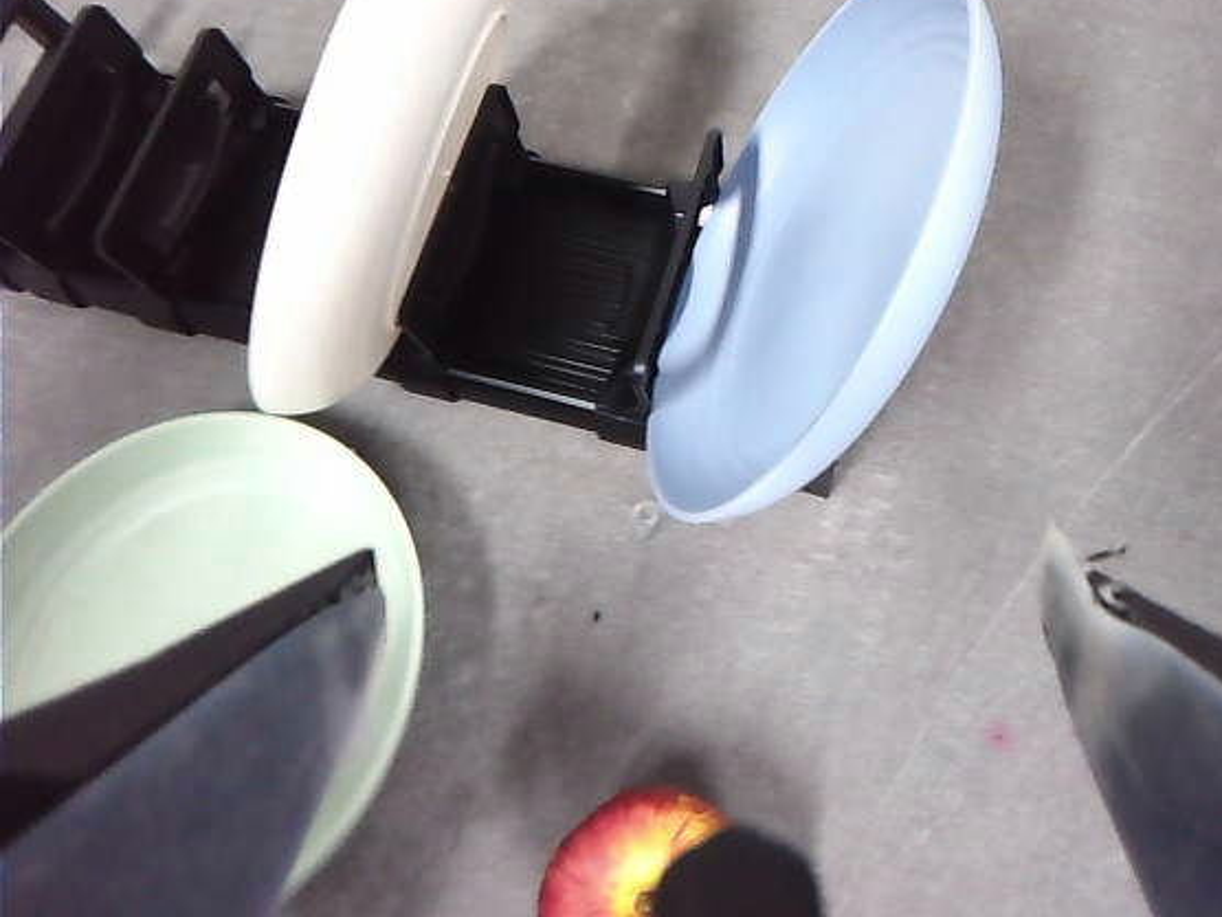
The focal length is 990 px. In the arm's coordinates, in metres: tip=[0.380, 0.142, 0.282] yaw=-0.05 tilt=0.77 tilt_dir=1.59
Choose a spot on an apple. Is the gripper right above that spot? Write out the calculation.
Apple: at (629, 854)
Where the gripper would land: (756, 722)
Gap right in the image ~ -0.039 m
Gap up in the image ~ -0.042 m
Image right, in the arm's axes = (cos(yaw), sin(yaw)) = (cos(-0.05), sin(-0.05)) = (0.999, -0.050)
Image up, in the arm's axes = (-sin(yaw), cos(yaw)) = (0.050, 0.999)
Move = gap right * image right + gap up * image up = -0.039 * (0.999, -0.050) + (-0.042) * (0.050, 0.999) = (-0.041, -0.040) m
Goal = tip + move = (0.380, 0.142) + (-0.041, -0.040) = (0.339, 0.102) m
Length of the move = sqrt((-0.041)**2 + (-0.040)**2) = 0.057 m
Lined up (within 0.02 m)? 0.057 >= 0.02, so no
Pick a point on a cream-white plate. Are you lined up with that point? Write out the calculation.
Cream-white plate: at (387, 124)
Where the gripper would land: (756, 722)
Gap right in the image ~ -0.096 m
Gap up in the image ~ 0.140 m
Image right, in the arm's axes = (cos(yaw), sin(yaw)) = (cos(-0.05), sin(-0.05)) = (0.999, -0.050)
Image up, in the arm's axes = (-sin(yaw), cos(yaw)) = (0.050, 0.999)
Move = gap right * image right + gap up * image up = -0.096 * (0.999, -0.050) + 0.140 * (0.050, 0.999) = (-0.089, 0.145) m
Goal = tip + move = (0.380, 0.142) + (-0.089, 0.145) = (0.291, 0.287) m
Length of the move = sqrt((-0.089)**2 + 0.145**2) = 0.170 m
Lined up (within 0.02 m)? 0.170 >= 0.02, so no
